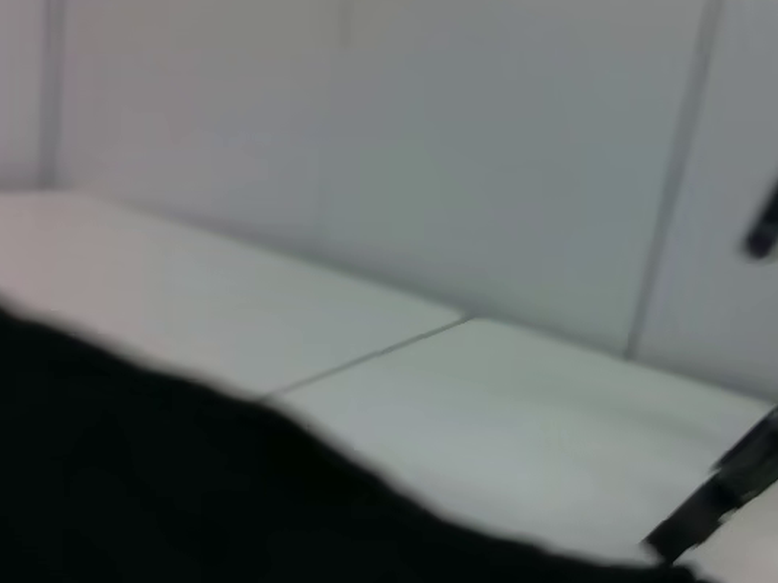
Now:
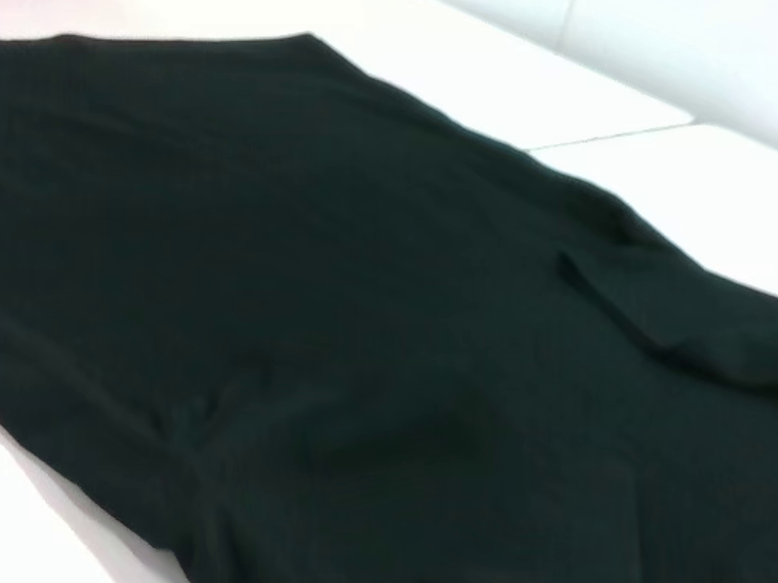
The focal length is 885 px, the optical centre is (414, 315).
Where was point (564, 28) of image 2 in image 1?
[317, 233]
